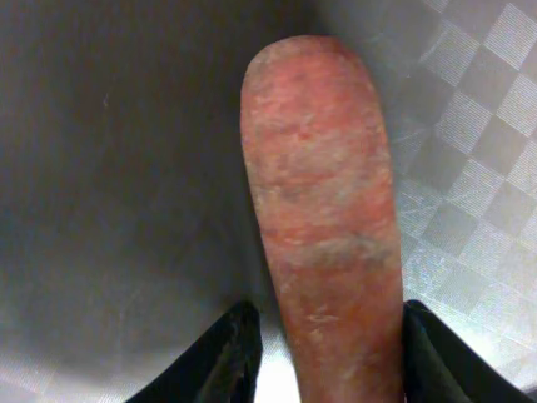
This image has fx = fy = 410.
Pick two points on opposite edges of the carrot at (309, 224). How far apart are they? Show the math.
Physical size: about 2.6 cm
Edges: (261, 231), (394, 212)
Apparent size = sqrt((394 - 261)^2 + (231 - 212)^2) = 134 px
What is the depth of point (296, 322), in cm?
7.8
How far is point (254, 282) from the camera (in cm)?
9.8
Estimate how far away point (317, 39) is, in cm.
7.4
